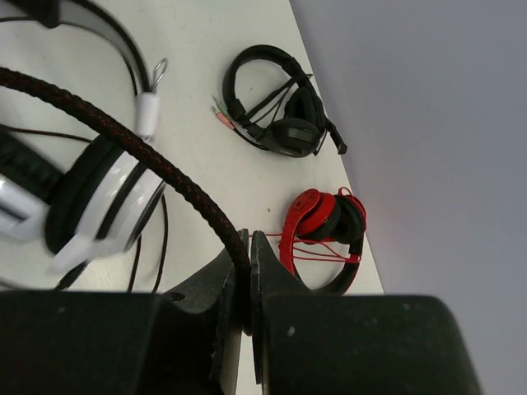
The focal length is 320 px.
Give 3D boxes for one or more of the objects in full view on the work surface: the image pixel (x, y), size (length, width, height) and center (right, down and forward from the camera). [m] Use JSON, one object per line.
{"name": "black headphones", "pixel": [304, 128], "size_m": [0.208, 0.158, 0.075], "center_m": [0.022, -0.145, 0.524]}

